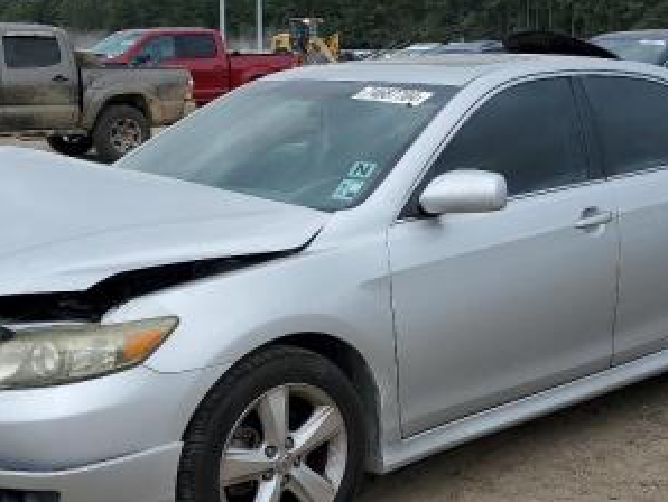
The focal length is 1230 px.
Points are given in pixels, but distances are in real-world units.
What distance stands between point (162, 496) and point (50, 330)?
1.84 feet

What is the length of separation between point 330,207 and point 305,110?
0.78 metres

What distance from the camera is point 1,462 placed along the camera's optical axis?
3287mm

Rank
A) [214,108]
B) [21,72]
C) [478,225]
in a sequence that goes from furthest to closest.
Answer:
[21,72], [214,108], [478,225]

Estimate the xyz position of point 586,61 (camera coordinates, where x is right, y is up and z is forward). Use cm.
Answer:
(104, 78, 514)

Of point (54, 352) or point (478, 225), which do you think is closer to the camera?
point (54, 352)

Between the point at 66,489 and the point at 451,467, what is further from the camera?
the point at 451,467

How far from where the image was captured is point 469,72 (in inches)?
187

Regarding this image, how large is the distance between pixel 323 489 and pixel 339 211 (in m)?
0.90

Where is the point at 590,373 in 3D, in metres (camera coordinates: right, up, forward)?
(1.01, -0.48, 4.81)

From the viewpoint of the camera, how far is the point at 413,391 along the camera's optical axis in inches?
161

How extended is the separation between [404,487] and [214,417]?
122 cm

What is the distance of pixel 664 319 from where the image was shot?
510 cm

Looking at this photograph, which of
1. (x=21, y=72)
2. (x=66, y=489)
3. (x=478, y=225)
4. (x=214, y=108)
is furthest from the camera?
(x=21, y=72)

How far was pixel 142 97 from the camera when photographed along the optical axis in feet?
55.5

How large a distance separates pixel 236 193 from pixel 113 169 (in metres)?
0.69

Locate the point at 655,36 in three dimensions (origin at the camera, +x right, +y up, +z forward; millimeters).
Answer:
(3676, 2440, 14216)

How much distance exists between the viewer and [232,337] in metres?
3.53

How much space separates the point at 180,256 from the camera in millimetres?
3619

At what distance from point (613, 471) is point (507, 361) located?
65 centimetres

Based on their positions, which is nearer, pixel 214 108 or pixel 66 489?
pixel 66 489

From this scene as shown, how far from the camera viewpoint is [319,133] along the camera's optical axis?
180 inches

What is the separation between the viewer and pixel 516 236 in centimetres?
442
